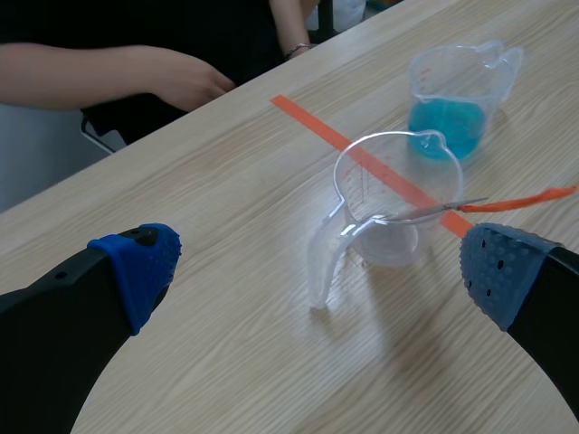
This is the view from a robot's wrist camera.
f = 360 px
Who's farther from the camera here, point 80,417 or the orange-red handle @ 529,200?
orange-red handle @ 529,200

